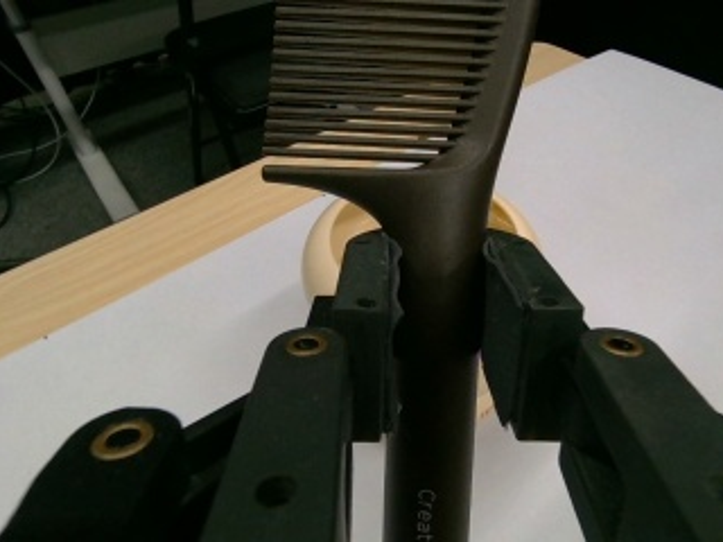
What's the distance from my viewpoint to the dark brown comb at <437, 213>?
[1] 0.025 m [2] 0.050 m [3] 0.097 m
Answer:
3
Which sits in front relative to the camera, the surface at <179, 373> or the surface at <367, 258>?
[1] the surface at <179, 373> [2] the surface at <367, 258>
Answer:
2
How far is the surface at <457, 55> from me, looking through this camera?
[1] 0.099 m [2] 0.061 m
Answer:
1
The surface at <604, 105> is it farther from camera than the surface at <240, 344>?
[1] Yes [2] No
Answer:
1
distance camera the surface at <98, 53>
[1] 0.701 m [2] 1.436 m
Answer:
2
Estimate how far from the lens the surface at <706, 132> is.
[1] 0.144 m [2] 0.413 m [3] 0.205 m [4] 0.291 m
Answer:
2
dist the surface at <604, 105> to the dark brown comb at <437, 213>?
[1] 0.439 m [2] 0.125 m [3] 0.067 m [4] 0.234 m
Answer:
1
